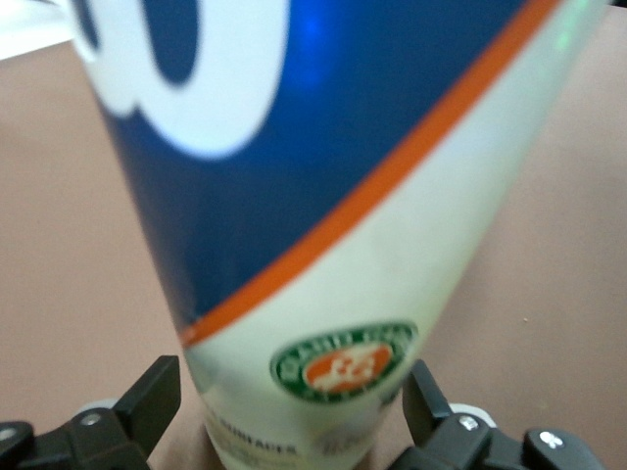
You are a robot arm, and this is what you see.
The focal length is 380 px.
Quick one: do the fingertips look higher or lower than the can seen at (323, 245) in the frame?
Lower.
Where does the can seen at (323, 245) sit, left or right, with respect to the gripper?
Right.
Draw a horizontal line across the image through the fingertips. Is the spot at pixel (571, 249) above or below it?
Above.
